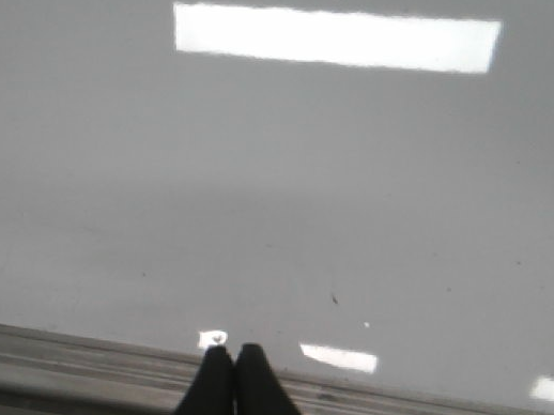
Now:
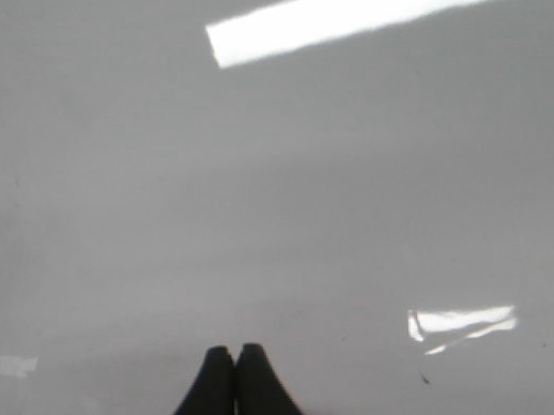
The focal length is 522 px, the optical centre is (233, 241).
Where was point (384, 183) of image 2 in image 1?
[345, 107]
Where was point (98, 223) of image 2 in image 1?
[43, 69]
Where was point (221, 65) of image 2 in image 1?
out of view
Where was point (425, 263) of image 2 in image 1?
[362, 191]
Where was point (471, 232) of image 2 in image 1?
[410, 172]
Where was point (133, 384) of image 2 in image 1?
[35, 245]
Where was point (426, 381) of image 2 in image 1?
[335, 301]
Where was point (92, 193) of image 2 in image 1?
[45, 36]
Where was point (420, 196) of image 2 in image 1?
[375, 128]
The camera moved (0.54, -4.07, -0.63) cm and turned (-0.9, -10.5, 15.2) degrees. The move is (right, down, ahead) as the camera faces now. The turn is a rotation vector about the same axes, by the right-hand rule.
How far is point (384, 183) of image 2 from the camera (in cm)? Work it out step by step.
Same point in image 1: (345, 107)
Lens distortion: small
Corrected for the turn = (345, 107) rotated by (0.9, 10.5, -15.2) degrees = (406, 52)
Shift in y = 52 - 183 = -131 px
Pixels from centre = 52 - 241 = -189 px
Depth = (focal length * move down - pixels from centre * move ahead) / shift = (522 * (-4.07) - (-189) * (-0.63)) / (-131) = (-2124.54 - 119.07) / (-131) = -2243.61 / (-131) = 17.1 cm
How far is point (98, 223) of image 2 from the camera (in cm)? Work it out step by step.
Same point in image 1: (43, 69)
Lens distortion: small
Corrected for the turn = (43, 69) rotated by (0.9, 10.5, -15.2) degrees = (107, 110)
Shift in y = 110 - 223 = -113 px
Pixels from centre = 110 - 241 = -131 px
Depth = (focal length * move down - pixels from centre * move ahead) / shift = (522 * (-4.07) - (-131) * (-0.63)) / (-113) = (-2124.54 - 82.53) / (-113) = -2207.07 / (-113) = 19.5 cm
